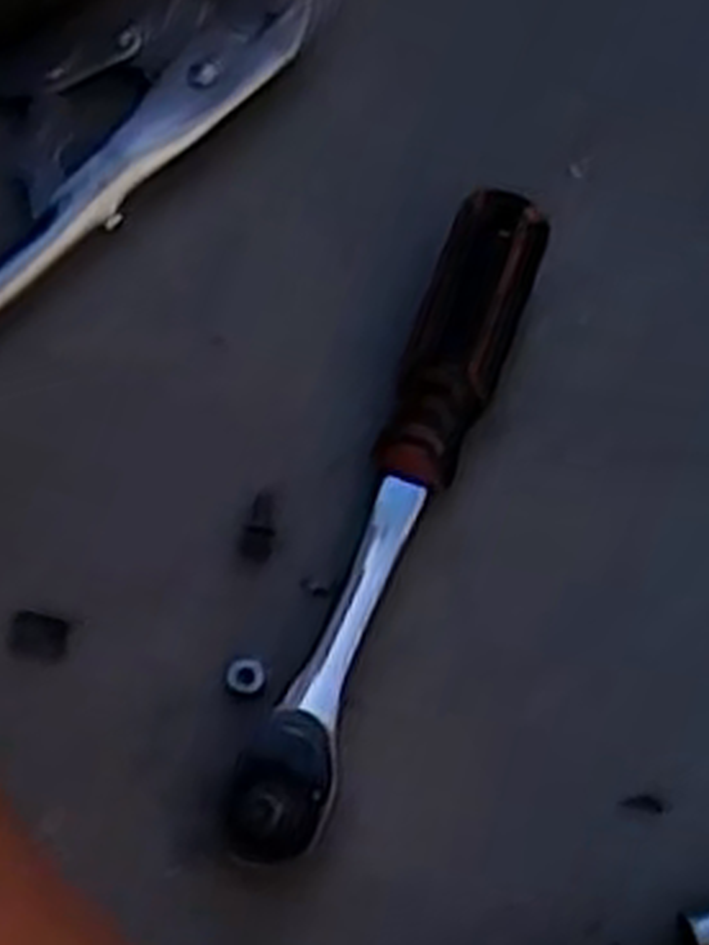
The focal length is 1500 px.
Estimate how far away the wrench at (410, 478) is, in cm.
51.9
